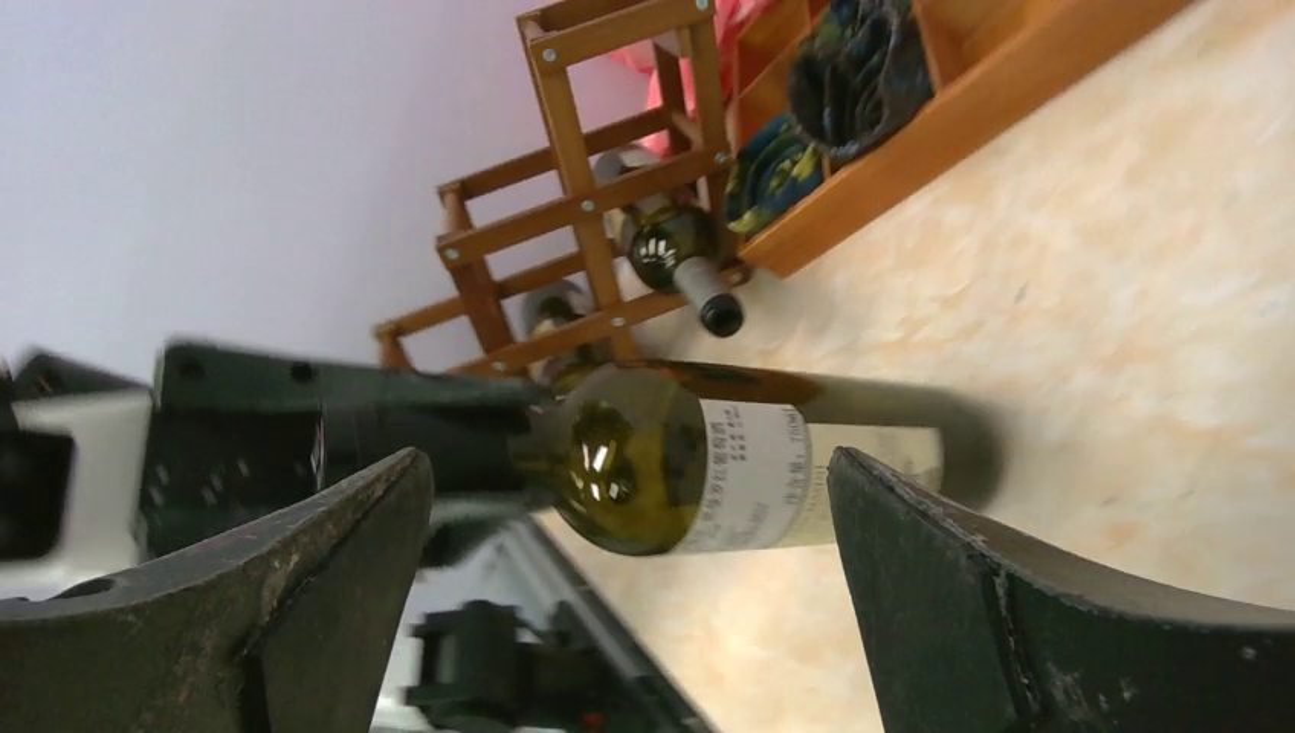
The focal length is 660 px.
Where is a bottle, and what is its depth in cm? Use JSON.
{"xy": [677, 454], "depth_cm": 21.8}
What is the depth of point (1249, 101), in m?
0.28
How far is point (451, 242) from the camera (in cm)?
47.3
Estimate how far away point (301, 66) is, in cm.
65.1
